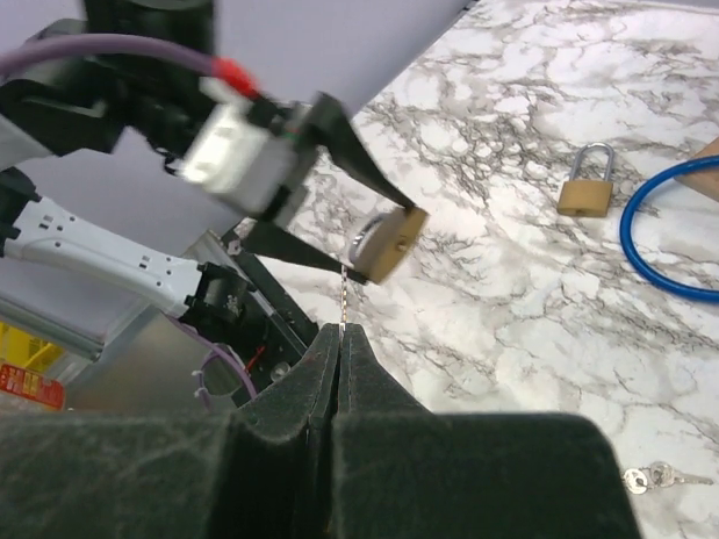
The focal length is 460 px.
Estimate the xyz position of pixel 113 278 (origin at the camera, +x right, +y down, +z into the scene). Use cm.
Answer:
(-28.5, 1.0, 52.7)

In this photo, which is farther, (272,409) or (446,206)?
(446,206)

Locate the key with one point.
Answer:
(344, 300)

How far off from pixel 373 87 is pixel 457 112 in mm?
243

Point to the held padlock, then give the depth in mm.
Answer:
(392, 244), 337 mm

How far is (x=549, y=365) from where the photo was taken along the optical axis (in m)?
0.48

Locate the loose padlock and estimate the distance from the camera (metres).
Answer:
[587,191], 0.555 metres

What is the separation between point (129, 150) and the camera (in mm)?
725

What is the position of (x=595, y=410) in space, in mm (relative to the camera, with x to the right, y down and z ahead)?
(232, 139, 441)

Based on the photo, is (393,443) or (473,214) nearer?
(393,443)

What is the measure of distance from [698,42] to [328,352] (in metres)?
0.77

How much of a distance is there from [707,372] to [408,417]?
1.667 feet

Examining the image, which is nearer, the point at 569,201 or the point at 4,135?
the point at 4,135

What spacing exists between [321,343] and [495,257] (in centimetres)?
49.3

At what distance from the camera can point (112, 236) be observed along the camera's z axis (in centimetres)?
52.8

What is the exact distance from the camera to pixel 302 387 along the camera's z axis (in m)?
0.09

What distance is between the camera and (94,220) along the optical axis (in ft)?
2.45

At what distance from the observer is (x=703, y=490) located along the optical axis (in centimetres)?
37.5

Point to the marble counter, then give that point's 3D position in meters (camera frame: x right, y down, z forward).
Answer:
[511,109], at (0.236, -0.248, 0.705)

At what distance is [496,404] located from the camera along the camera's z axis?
0.48 meters

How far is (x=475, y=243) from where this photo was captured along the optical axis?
0.60m
